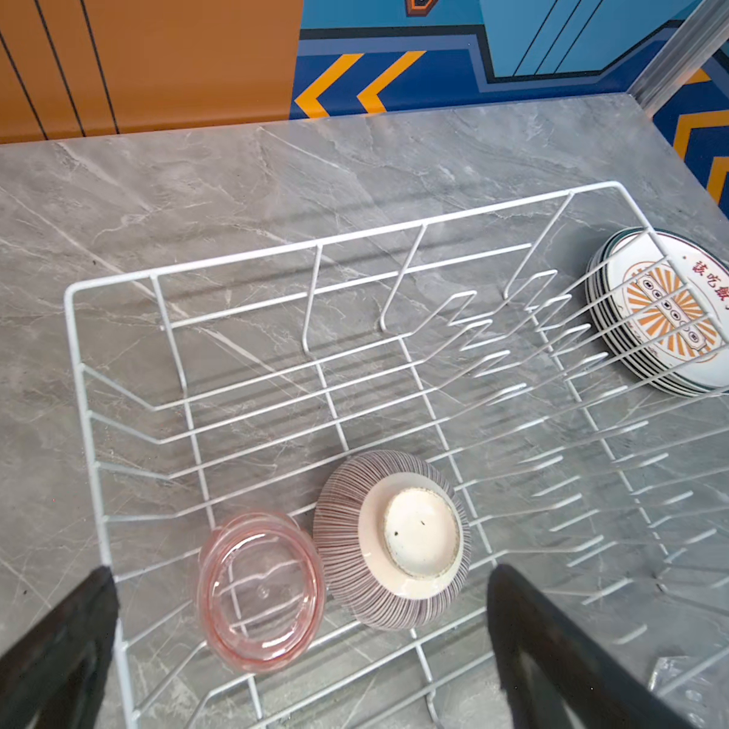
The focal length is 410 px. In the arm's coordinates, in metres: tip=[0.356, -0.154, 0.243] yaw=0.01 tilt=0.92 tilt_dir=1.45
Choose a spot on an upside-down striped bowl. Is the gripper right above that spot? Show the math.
Upside-down striped bowl: at (392, 539)
Where the gripper would land: (249, 575)
Gap right in the picture ≈ 0.081 m
Gap up in the picture ≈ 0.018 m
Picture right, in the arm's axes = (cos(yaw), sin(yaw)) = (cos(0.01), sin(0.01)) = (1.000, 0.010)
Picture up, in the arm's axes = (-sin(yaw), cos(yaw)) = (-0.010, 1.000)
Move = gap right * picture right + gap up * picture up = 0.081 * (1.000, 0.010) + 0.018 * (-0.010, 1.000) = (0.081, 0.019) m
New position = tip + move = (0.356, -0.154) + (0.081, 0.019) = (0.437, -0.135) m
Length of the move = sqrt(0.081^2 + 0.019^2) = 0.083 m
Lined up (within 0.02 m)? 0.083 >= 0.02, so no
